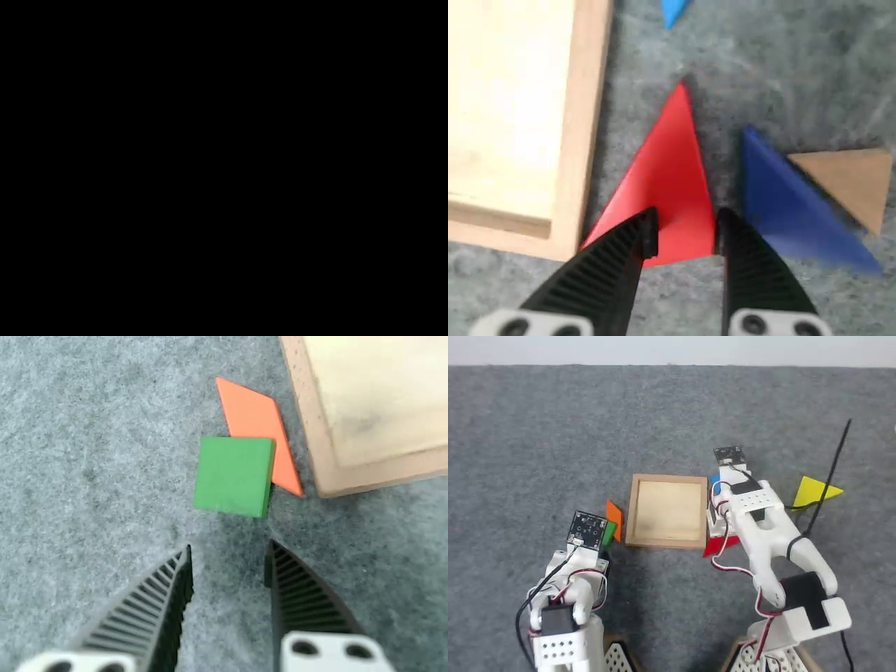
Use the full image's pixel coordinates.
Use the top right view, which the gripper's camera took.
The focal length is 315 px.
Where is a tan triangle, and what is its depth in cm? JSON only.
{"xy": [851, 179], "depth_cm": 11.3}
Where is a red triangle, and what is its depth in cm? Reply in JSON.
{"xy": [668, 176], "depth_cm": 11.6}
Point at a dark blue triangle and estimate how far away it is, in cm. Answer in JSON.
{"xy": [791, 209], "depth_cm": 10.4}
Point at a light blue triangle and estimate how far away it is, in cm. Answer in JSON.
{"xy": [673, 11], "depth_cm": 9.3}
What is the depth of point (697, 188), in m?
0.12
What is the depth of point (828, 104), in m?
0.11
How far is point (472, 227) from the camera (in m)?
0.12
